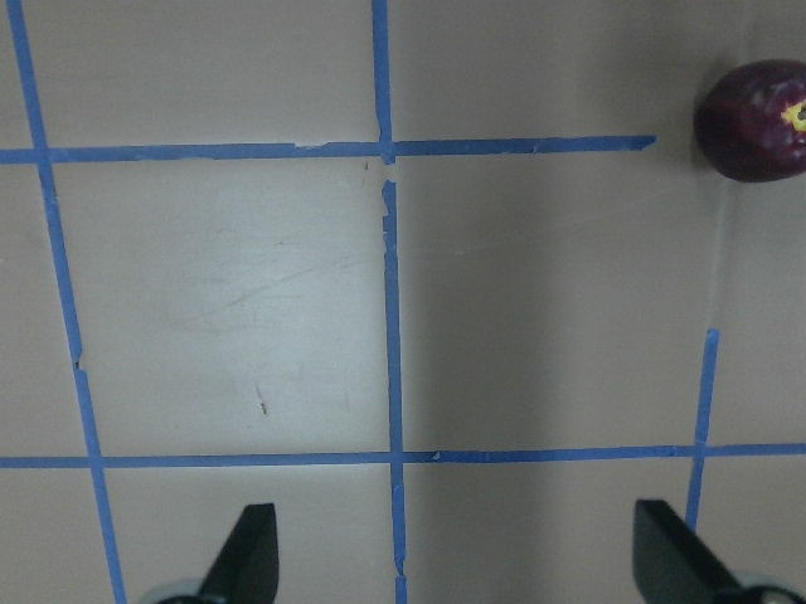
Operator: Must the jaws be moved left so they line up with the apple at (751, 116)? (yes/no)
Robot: no
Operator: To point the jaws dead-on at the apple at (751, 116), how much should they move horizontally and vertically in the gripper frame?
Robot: right by 0.191 m, up by 0.147 m
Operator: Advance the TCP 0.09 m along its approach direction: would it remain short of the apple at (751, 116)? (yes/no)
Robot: yes
